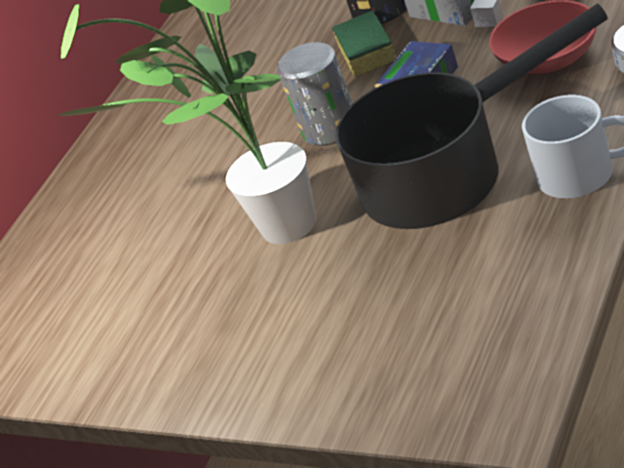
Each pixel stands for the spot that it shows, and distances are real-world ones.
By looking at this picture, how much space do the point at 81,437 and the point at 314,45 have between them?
561 millimetres

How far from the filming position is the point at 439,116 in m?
1.753

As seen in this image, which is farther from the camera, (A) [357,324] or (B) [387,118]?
(B) [387,118]

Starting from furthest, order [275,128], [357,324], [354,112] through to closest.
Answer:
[275,128], [354,112], [357,324]

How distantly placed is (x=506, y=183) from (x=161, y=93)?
1.966 ft

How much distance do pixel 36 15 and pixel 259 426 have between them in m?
0.738

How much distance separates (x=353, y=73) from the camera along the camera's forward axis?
193.8 cm

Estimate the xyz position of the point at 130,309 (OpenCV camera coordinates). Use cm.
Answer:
(-21.0, 8.7, 170.9)

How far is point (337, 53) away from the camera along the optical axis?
6.570 ft

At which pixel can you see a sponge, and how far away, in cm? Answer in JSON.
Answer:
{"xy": [364, 43], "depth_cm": 193.7}

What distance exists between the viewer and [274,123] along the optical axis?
1.917 metres

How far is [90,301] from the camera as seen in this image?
1744 millimetres

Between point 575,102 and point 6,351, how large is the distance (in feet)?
2.330

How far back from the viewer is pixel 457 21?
1.959 meters

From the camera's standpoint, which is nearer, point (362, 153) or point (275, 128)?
point (362, 153)

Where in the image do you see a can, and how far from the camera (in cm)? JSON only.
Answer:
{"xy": [315, 91], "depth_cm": 178.8}

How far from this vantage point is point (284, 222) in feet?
5.539

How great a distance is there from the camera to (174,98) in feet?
6.703

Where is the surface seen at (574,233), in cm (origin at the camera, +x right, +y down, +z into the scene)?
(27.9, -0.1, 157.2)
